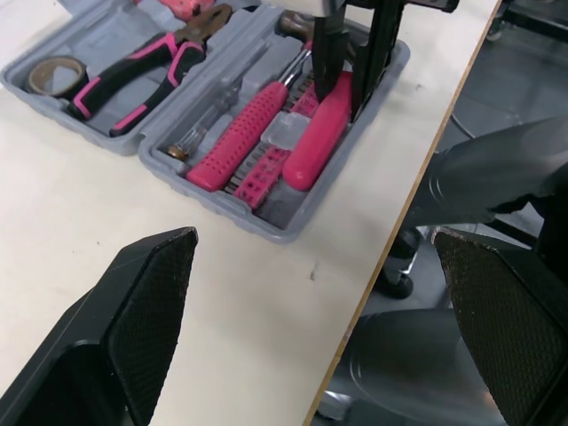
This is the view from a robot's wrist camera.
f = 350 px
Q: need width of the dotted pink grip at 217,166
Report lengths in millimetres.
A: Looks like 22 millimetres.
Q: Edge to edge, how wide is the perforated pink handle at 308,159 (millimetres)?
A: I'd put it at 22 millimetres.
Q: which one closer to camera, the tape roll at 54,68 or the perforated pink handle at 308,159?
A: The closer one is the perforated pink handle.
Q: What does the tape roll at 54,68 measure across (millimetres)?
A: 43 millimetres, roughly.
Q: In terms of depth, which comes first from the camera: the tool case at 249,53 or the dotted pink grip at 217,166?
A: The dotted pink grip is closer to the camera.
